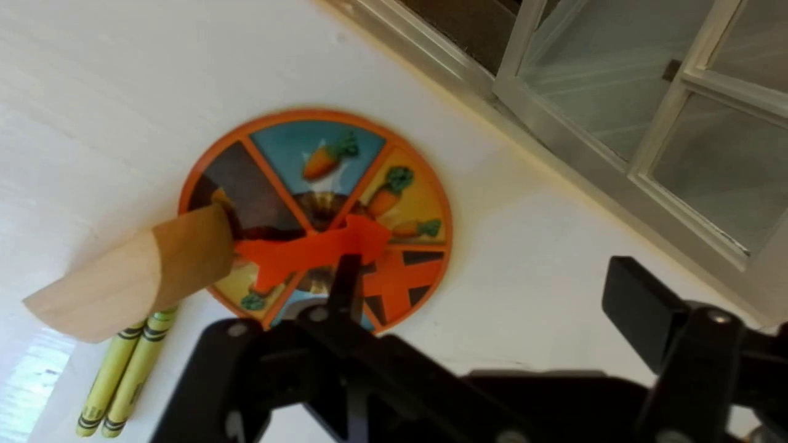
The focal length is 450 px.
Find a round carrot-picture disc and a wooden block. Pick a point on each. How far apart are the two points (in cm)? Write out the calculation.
Round carrot-picture disc: at (308, 167), depth ~ 15.1 cm
Wooden block: at (173, 259), depth ~ 14.0 cm
Offset in the image plane ~ 5.0 cm
Depth offset = 15.1 - 14.0 = 1.1 cm
Straight-line distance = sqrt(offset in the image plane**2 + depth offset**2) = sqrt(5.0**2 + 1.1**2) = 5.1 cm
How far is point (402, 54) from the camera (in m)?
0.138
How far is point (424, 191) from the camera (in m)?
0.159
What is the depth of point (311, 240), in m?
0.165
